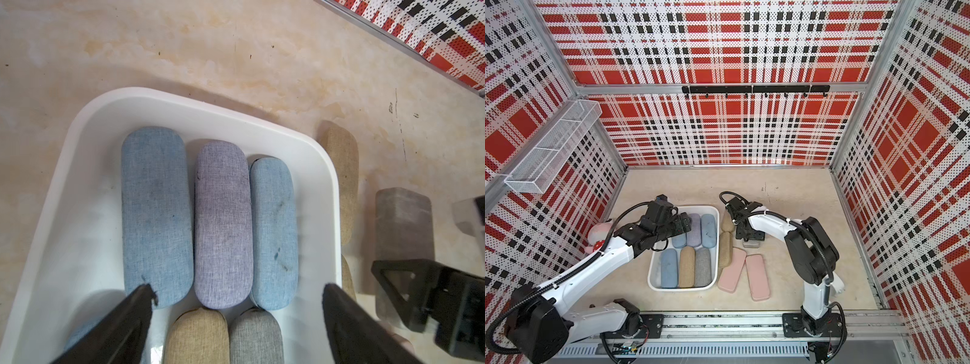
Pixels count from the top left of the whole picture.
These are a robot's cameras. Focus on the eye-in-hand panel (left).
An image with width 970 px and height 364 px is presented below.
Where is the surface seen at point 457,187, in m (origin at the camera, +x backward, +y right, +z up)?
(-0.447, 0.455, -0.012)

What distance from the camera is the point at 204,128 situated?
20.7 centimetres

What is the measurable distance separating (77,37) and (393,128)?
50.7cm

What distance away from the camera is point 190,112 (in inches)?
7.28

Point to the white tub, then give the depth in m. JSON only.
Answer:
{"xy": [74, 176], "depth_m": 0.144}

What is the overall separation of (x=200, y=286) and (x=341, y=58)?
42.1cm

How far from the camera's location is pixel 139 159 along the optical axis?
0.616 feet

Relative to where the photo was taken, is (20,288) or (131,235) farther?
(131,235)

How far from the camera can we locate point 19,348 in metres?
0.12

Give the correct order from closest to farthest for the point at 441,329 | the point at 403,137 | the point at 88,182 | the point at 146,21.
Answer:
1. the point at 88,182
2. the point at 441,329
3. the point at 146,21
4. the point at 403,137

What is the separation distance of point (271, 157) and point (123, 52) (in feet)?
0.69

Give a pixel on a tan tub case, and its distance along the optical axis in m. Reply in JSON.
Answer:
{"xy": [197, 337], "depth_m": 0.178}

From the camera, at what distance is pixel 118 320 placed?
2.79 inches

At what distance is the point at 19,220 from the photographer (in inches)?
6.92

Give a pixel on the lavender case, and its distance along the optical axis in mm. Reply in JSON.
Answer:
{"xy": [223, 220], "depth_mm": 203}

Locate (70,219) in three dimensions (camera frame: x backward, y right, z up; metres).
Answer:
(-0.149, -0.129, -0.027)

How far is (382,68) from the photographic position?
0.42 metres

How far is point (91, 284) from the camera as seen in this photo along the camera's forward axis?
18.4 cm

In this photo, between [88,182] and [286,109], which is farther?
[286,109]

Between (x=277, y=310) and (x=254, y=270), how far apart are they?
6.7 cm

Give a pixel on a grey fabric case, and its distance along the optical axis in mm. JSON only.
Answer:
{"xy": [255, 337], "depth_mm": 202}
